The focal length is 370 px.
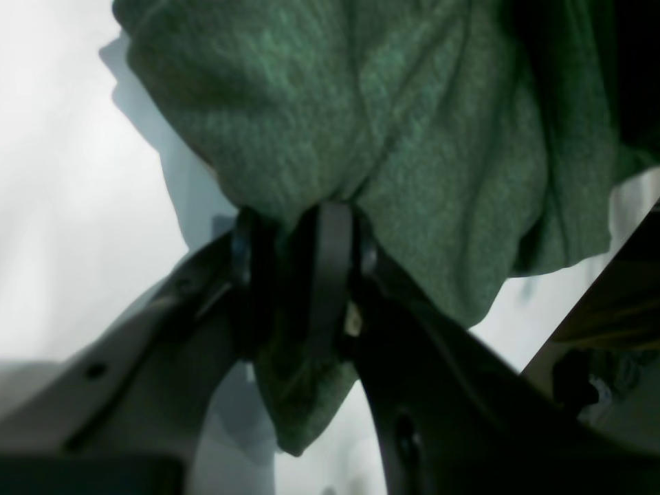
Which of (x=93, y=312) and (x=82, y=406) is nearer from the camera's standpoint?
(x=82, y=406)

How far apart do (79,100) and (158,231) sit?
3.8 centimetres

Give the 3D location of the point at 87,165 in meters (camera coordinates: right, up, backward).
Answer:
(-0.061, 0.021, -0.090)

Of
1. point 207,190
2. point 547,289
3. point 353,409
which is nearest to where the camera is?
point 207,190

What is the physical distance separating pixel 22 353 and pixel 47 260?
0.023m

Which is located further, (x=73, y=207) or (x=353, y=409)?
(x=353, y=409)

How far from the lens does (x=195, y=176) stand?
108 millimetres

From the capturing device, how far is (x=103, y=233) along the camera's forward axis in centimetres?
9.2

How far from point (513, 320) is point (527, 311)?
0.052 ft

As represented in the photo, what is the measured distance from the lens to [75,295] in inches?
3.50

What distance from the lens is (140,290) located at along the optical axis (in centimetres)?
9.9

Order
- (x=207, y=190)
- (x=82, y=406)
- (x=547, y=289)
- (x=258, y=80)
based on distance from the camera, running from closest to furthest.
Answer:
(x=82, y=406) → (x=258, y=80) → (x=207, y=190) → (x=547, y=289)

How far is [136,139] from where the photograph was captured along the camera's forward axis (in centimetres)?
9.7

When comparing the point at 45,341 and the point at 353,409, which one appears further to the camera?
the point at 353,409

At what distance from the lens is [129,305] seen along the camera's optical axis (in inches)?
3.81

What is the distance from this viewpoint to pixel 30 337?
0.084 m

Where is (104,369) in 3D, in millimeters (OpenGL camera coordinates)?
(-37, -20, -59)

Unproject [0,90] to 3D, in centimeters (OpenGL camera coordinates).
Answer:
(-7.5, 3.6, -7.9)

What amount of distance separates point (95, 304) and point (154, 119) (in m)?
0.052

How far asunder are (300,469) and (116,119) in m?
0.134

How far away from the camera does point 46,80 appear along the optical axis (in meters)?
0.085

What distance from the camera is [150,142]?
3.91 inches
